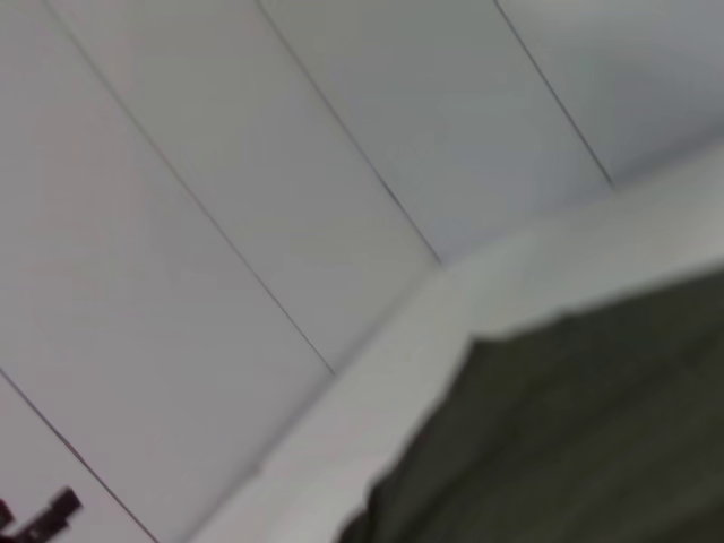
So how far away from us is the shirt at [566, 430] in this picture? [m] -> about 0.563 metres
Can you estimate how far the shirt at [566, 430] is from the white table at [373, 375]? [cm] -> about 51.8 centimetres
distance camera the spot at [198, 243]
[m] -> about 1.116 metres
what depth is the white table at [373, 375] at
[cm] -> about 105.6 centimetres
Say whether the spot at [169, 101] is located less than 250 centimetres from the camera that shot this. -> yes
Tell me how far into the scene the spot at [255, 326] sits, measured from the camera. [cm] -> about 114.2 centimetres
